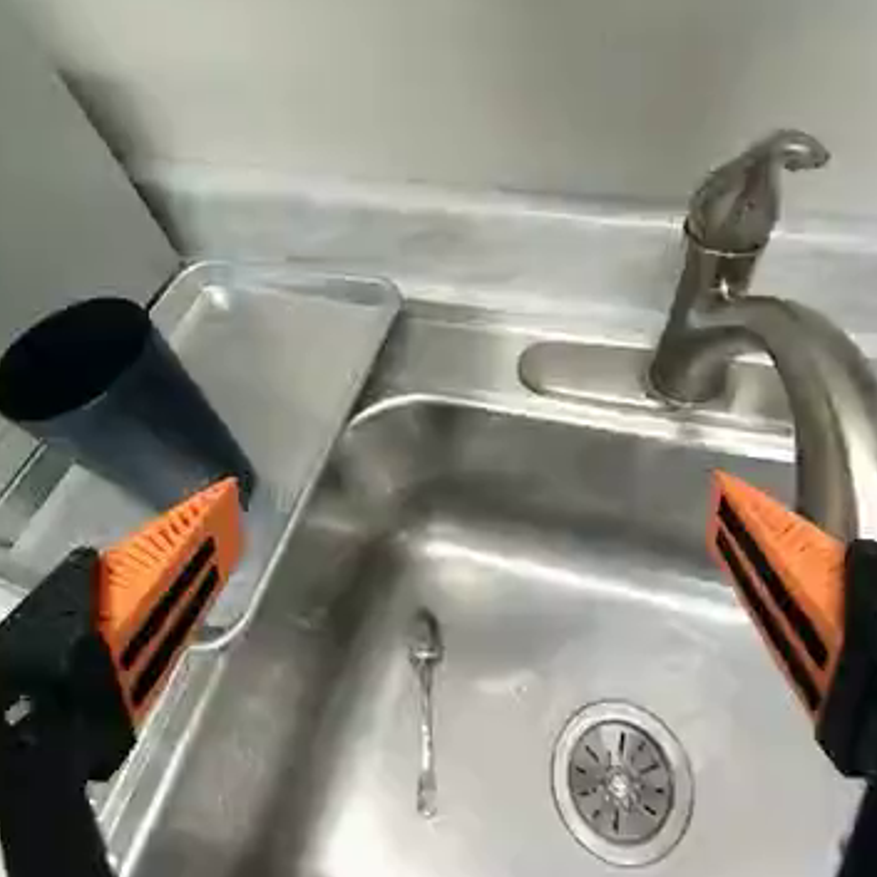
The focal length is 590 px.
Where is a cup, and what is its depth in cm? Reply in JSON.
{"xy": [127, 403], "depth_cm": 31.9}
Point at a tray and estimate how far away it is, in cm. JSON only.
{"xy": [319, 296], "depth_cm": 57.4}
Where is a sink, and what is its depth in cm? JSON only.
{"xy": [336, 756], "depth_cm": 50.7}
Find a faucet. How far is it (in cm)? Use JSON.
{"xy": [843, 411], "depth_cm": 22.1}
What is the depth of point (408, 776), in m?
0.51
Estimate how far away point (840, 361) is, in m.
0.23
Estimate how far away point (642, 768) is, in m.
0.50
